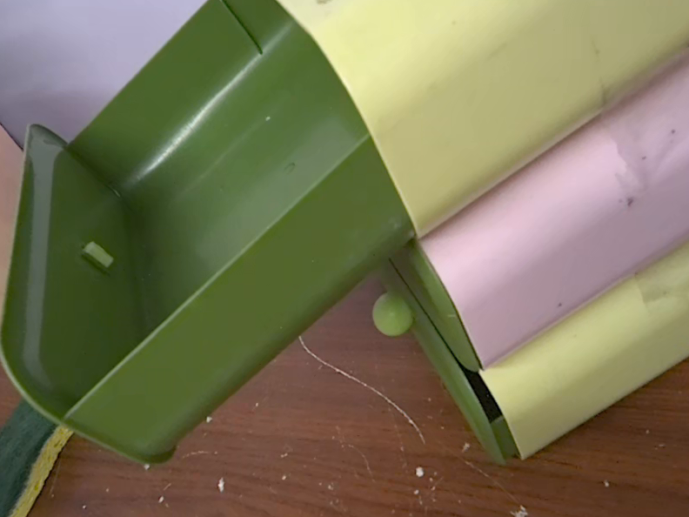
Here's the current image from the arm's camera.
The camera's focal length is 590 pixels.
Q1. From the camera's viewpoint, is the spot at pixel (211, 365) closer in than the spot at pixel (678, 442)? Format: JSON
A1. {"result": true}

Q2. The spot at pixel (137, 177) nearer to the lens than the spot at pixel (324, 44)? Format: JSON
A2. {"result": false}

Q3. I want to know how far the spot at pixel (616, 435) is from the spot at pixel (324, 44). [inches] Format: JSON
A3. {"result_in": 9.6}

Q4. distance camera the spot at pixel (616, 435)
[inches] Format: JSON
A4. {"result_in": 11.9}

